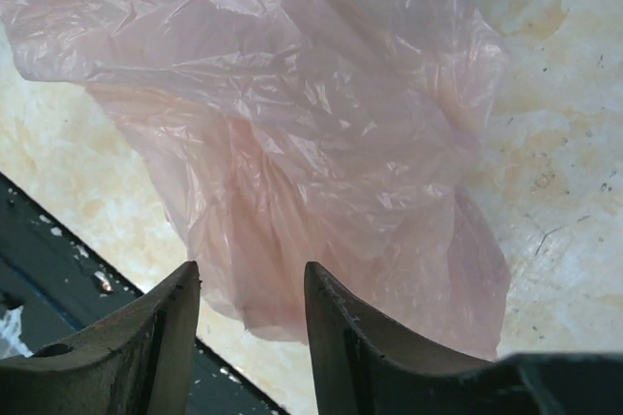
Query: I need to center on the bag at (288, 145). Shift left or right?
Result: right
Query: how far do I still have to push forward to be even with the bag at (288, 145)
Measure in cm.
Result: 5.4
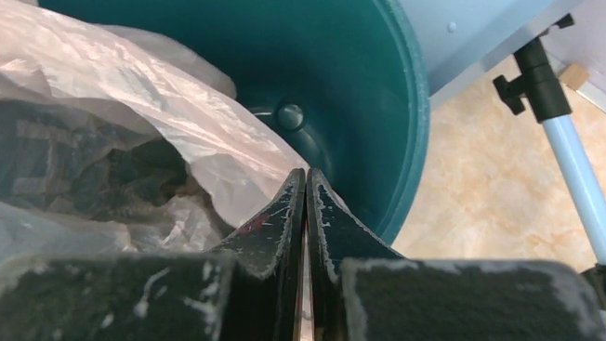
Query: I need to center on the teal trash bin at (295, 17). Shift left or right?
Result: left
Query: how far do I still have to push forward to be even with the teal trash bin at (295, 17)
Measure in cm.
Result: 17.4
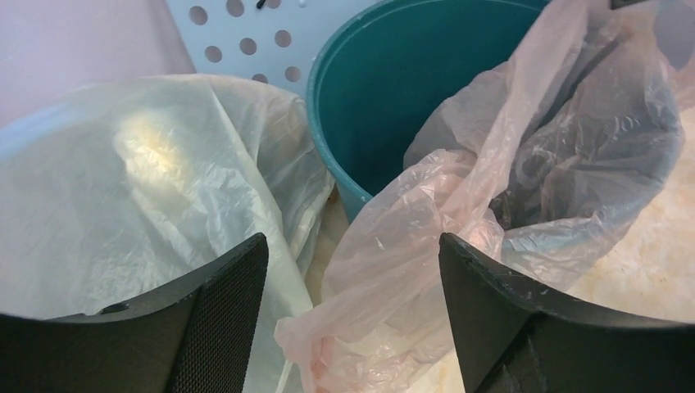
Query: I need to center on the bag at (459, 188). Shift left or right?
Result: right
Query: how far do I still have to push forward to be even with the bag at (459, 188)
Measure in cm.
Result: 3.2
